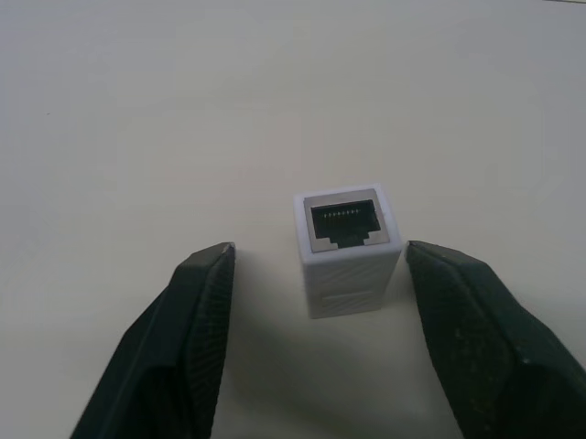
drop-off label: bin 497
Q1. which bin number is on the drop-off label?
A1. bin 497

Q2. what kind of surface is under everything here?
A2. it's a plain, pale, smooth surface.

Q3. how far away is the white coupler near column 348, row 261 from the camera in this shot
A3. Approximately 81 millimeters

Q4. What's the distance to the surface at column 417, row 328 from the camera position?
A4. Approximately 93 millimeters

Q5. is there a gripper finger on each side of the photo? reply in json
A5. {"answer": "yes"}

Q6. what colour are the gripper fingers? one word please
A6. black

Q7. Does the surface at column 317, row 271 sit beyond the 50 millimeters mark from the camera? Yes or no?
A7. Yes

